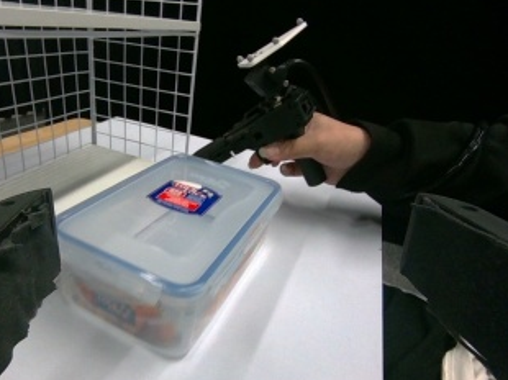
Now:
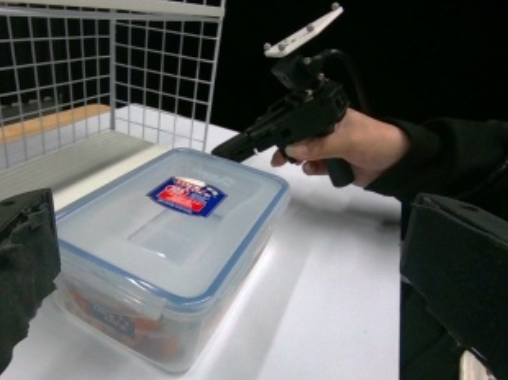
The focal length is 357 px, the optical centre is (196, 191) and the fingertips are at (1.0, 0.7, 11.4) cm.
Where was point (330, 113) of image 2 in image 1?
[297, 117]
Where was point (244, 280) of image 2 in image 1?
[239, 274]
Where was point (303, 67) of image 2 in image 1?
[270, 76]
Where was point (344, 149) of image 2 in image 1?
[313, 150]
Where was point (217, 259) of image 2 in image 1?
[210, 252]
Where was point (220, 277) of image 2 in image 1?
[212, 267]
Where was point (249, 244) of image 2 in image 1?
[241, 240]
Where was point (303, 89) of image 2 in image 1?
[273, 96]
